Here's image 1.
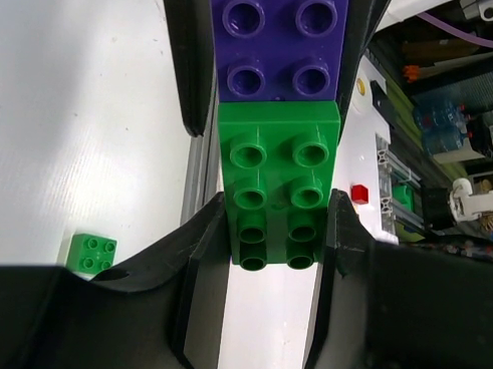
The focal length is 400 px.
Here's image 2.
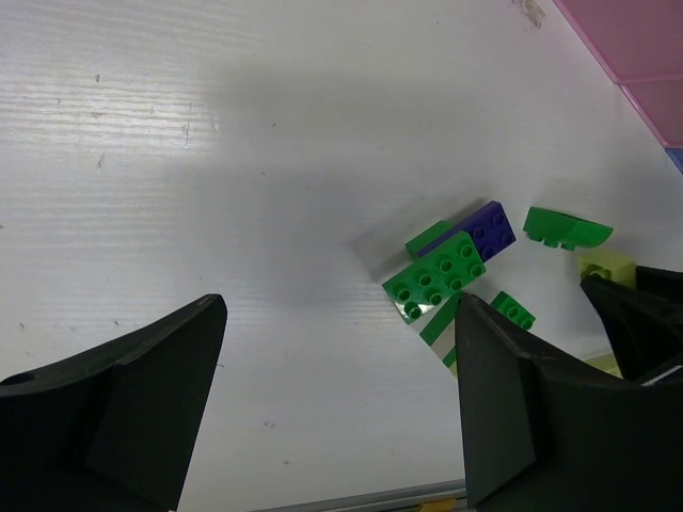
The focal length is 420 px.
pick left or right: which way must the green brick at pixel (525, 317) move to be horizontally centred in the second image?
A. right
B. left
B

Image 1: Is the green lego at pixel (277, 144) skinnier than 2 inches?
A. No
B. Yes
B

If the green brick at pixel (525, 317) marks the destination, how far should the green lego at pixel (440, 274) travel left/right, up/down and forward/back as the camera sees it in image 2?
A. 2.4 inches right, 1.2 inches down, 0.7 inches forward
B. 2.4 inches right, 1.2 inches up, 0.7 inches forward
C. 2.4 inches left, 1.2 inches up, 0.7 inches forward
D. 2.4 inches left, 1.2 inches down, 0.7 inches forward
A

